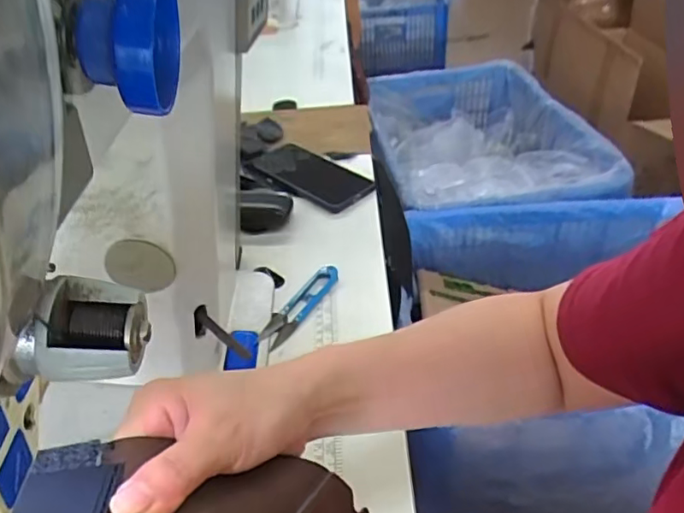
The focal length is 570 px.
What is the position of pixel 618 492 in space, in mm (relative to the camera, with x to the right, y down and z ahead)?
(321, 275, 674)

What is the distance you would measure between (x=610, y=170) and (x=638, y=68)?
515mm

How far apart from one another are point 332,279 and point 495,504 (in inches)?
15.68

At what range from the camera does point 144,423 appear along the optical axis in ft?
0.83

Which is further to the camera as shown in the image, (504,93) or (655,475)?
(504,93)

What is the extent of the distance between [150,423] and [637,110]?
1.58 m

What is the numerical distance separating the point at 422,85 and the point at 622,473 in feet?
5.32

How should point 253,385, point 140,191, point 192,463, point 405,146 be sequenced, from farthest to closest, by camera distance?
point 405,146 > point 140,191 > point 253,385 > point 192,463

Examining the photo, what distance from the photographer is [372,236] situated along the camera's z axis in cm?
66.6

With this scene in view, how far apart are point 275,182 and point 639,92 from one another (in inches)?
45.79

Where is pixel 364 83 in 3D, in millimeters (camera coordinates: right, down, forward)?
(68, -532, 1746)

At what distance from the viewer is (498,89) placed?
1.79 metres

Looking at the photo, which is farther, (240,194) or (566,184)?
(566,184)

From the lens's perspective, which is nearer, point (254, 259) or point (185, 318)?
point (185, 318)

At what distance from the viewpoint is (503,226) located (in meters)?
1.08

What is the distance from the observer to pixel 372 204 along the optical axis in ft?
2.37

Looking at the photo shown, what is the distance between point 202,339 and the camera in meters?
0.46

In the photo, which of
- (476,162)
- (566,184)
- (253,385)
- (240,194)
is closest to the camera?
(253,385)

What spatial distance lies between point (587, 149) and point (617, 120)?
349 mm

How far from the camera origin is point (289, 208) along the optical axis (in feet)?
2.26

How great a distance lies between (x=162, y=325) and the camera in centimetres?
42.0

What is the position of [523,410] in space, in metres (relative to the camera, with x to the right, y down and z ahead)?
(0.128, 0.109, 0.406)

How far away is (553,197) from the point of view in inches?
42.70
